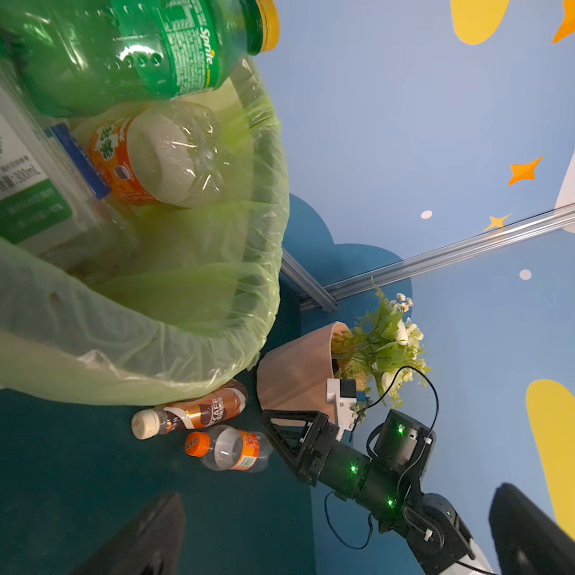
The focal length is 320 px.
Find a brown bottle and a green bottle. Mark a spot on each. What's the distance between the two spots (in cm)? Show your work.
Brown bottle: at (198, 414), depth: about 43.6 cm
Green bottle: at (96, 54), depth: about 16.0 cm
Difference in the image plane: about 25.7 cm
Depth difference = 43.6 - 16.0 = 27.6 cm
Distance = sqrt(difference in the image plane^2 + depth difference^2) = sqrt(25.7^2 + 27.6^2) = 37.7 cm
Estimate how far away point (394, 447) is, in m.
0.40
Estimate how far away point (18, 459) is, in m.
0.30
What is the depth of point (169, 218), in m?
0.24
